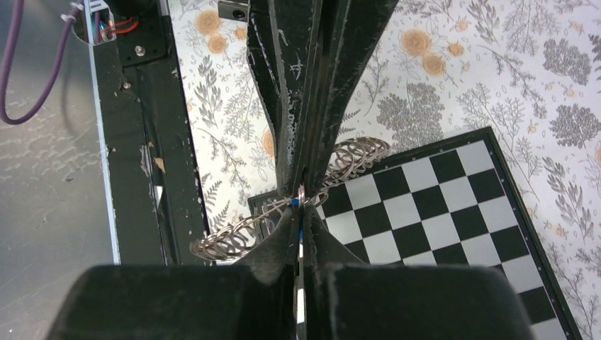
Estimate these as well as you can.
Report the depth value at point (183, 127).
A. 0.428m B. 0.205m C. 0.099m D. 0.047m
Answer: A
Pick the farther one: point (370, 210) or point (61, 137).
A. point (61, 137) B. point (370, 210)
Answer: A
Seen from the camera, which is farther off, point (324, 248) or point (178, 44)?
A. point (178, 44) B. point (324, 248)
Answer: A
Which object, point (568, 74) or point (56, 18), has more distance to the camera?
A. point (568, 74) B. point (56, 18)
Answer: B
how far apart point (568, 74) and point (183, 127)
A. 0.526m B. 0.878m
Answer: A
